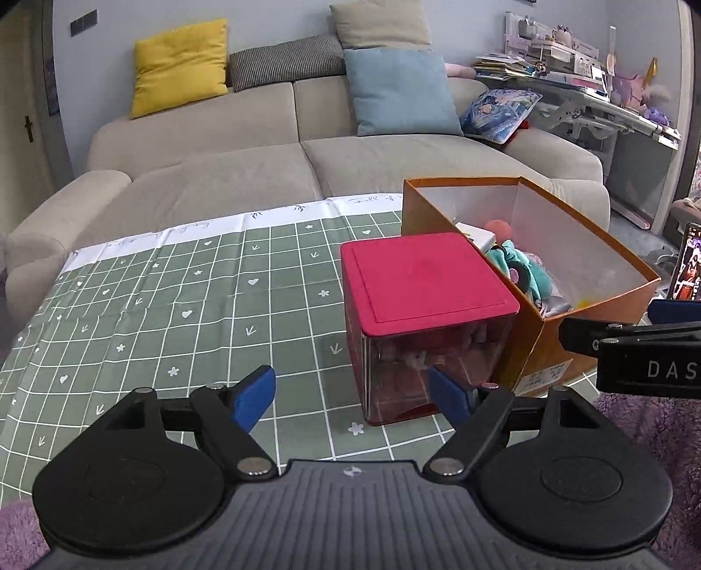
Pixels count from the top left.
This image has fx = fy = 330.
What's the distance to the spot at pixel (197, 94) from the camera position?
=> Approx. 1022 mm
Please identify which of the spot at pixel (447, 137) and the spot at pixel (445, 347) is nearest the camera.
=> The spot at pixel (445, 347)
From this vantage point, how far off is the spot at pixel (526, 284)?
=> Approx. 258 mm
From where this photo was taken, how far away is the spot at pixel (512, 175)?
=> Approx. 811 mm
